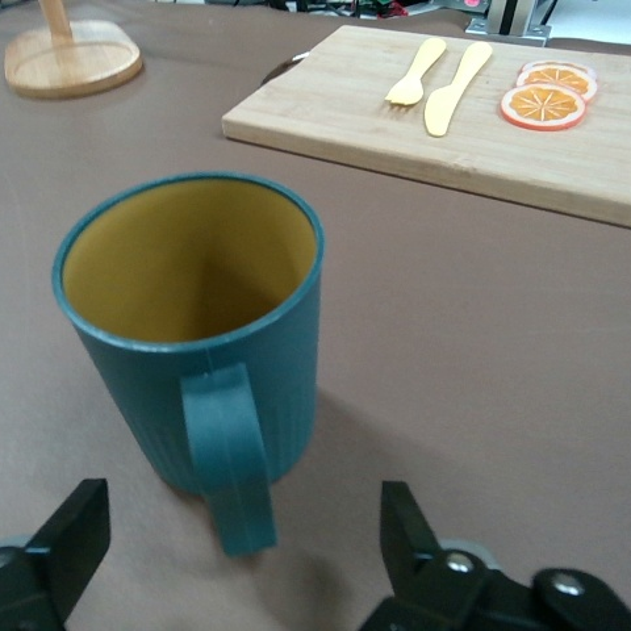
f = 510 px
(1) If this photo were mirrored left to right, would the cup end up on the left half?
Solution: no
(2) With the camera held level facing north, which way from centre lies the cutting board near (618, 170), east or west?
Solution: east
